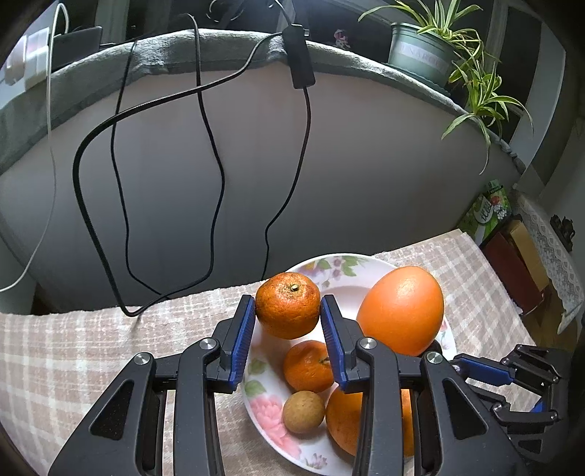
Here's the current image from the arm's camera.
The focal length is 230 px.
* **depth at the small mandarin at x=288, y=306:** 0.110 metres
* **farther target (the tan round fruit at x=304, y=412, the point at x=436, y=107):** the point at x=436, y=107
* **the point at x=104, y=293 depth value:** 0.302 metres
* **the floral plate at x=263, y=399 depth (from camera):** 0.111 metres
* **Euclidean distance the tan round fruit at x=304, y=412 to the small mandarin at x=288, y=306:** 0.063 metres
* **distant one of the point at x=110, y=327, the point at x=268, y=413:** the point at x=110, y=327
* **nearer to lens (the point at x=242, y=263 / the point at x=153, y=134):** the point at x=153, y=134
